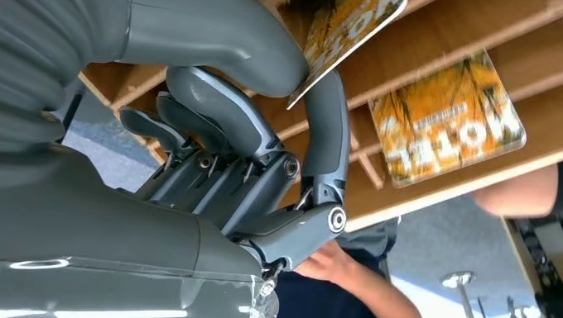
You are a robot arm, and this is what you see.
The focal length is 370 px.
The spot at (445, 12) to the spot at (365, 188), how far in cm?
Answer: 8.9 centimeters
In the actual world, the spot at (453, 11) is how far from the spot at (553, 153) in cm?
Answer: 7.1 centimeters
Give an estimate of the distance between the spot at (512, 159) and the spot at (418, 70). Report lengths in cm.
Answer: 5.7 centimeters
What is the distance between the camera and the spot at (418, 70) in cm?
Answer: 14.1 centimeters
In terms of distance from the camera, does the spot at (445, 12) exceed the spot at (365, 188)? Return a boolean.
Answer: False
